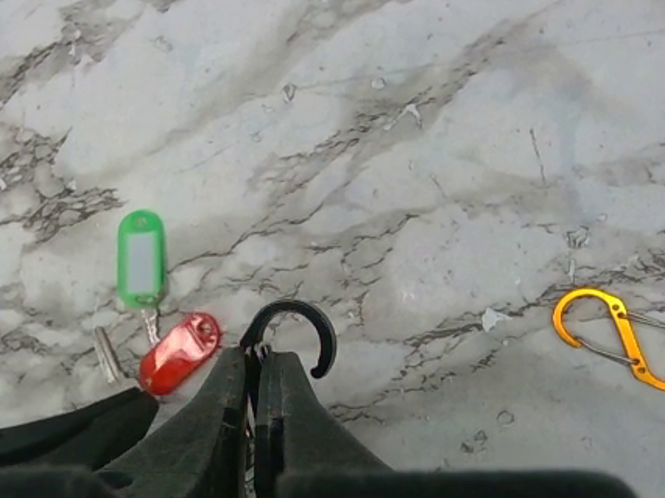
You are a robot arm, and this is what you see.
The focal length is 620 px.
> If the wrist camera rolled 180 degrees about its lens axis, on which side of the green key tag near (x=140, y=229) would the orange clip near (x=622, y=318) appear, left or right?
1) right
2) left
2
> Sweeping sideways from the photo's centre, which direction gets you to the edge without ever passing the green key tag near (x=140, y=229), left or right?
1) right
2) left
1
